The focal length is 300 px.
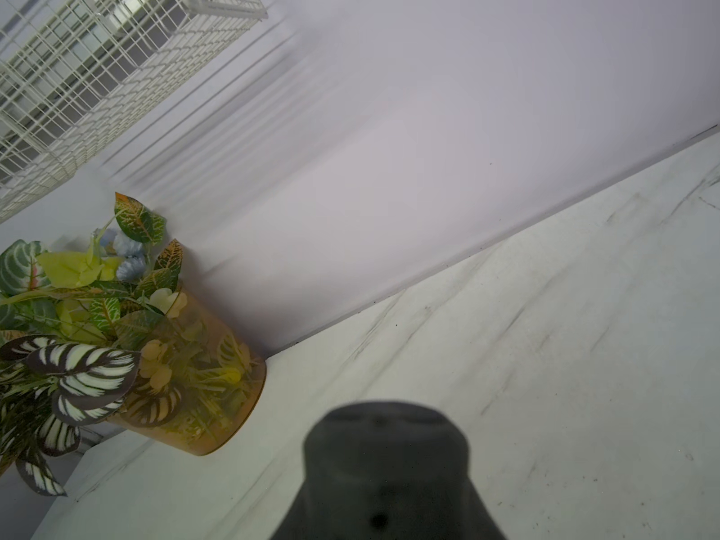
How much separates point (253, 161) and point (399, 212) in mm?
187

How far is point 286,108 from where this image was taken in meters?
0.332

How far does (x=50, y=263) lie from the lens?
0.363 m

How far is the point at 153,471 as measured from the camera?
0.471 meters

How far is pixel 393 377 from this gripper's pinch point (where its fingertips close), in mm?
253

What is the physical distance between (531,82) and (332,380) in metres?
0.397

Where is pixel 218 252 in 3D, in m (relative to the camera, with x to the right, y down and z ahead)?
(-0.193, -0.023, 0.436)

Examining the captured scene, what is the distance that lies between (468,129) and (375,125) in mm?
108

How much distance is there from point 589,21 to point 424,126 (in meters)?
0.186

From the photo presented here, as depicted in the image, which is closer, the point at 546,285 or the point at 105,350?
the point at 105,350

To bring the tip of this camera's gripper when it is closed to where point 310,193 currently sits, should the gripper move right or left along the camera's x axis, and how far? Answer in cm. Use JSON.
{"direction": "left", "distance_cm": 6.9}

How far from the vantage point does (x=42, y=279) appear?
392 millimetres

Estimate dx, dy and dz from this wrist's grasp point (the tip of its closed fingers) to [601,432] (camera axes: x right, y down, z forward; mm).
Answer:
(165, 60, 110)

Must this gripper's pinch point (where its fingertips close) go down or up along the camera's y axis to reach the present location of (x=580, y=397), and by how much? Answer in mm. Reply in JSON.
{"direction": "down", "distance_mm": 45}

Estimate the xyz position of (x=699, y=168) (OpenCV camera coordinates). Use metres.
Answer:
(0.361, -0.101, 0.291)

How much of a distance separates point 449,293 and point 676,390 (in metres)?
0.214

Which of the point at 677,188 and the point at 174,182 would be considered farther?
the point at 174,182

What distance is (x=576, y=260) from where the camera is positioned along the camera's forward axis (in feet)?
0.997

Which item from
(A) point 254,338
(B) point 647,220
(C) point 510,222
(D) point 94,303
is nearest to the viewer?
(B) point 647,220

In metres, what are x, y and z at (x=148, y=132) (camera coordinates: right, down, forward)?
(-0.231, -0.142, 0.350)

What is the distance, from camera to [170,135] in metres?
0.351

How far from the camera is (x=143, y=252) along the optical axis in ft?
1.327

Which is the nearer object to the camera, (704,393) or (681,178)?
(704,393)

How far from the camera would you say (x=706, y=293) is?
0.725 ft

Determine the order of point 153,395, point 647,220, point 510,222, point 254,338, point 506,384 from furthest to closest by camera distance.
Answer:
point 254,338
point 510,222
point 153,395
point 647,220
point 506,384

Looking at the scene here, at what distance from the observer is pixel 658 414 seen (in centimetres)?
19.4

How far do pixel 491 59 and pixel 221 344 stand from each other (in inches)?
18.18
